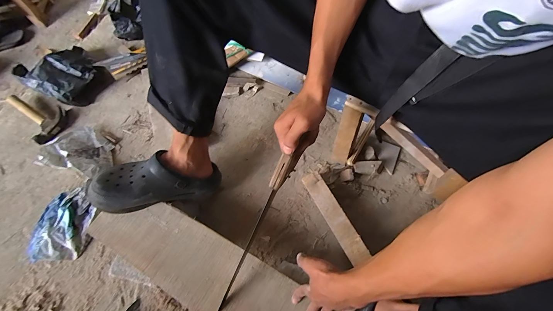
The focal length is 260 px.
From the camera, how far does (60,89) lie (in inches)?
30.75

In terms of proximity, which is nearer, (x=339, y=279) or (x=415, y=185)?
(x=339, y=279)

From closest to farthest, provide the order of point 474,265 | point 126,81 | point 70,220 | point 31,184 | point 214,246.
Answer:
point 474,265 → point 214,246 → point 70,220 → point 31,184 → point 126,81

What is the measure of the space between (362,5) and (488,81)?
7.60 inches

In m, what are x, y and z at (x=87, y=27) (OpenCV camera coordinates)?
(-0.753, -0.508, 1.023)

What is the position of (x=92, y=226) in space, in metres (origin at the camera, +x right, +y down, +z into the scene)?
(-0.411, 0.159, 0.574)

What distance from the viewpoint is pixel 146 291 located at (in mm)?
592

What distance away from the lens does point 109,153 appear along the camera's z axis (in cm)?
75.1

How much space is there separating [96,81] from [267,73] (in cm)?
55.3

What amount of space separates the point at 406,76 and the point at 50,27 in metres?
1.396

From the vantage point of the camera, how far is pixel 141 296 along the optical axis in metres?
0.589

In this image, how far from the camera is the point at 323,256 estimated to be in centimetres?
59.8

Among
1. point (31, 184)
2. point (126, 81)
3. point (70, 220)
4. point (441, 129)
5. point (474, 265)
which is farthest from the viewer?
point (126, 81)

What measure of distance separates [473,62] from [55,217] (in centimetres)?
91.0

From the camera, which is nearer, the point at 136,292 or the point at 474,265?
the point at 474,265

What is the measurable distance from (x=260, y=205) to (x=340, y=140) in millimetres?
261

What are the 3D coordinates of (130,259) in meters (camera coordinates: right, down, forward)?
(-0.311, 0.222, 0.547)

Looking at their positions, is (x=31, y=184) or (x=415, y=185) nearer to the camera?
(x=415, y=185)

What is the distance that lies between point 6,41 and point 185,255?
3.825ft

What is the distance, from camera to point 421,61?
337 mm

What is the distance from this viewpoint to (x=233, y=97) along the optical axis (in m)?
0.808

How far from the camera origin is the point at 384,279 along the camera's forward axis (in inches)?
11.19

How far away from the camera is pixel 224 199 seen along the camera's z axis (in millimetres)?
671
